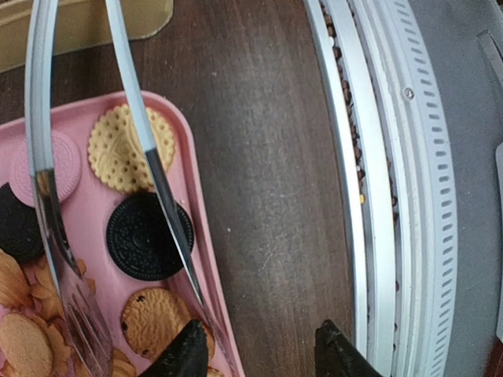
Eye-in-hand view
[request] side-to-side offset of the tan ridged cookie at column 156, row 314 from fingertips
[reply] 0.056 m left
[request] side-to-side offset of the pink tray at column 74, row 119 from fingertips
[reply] 0.104 m left
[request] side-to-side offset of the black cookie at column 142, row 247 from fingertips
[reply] 0.060 m left
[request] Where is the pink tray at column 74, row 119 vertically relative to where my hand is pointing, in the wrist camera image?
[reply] 0.077 m up
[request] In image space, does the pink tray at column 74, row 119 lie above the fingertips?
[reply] yes
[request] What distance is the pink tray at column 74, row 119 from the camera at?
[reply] 0.118 m
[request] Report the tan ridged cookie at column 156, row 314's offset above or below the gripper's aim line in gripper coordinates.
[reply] 0.022 m down
